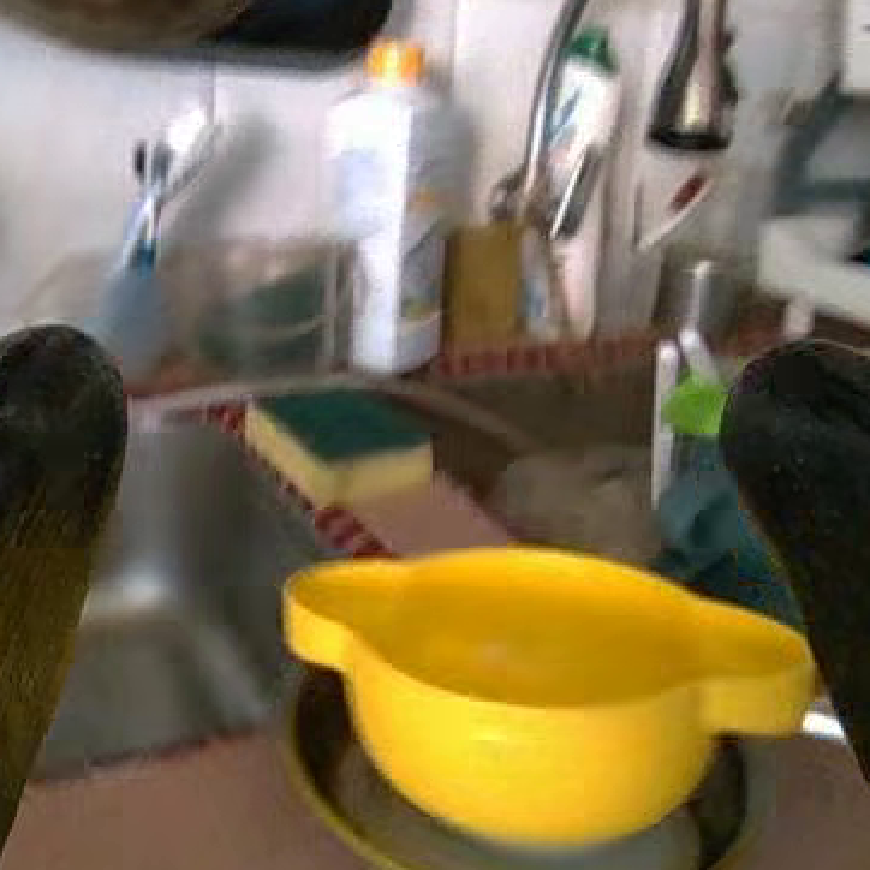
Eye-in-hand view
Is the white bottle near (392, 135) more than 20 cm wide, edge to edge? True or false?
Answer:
False
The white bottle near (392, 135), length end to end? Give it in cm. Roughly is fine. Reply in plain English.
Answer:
Roughly 22 cm at its longest.
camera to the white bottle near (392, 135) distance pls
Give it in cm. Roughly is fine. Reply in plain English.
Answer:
Its depth is about 63 cm.
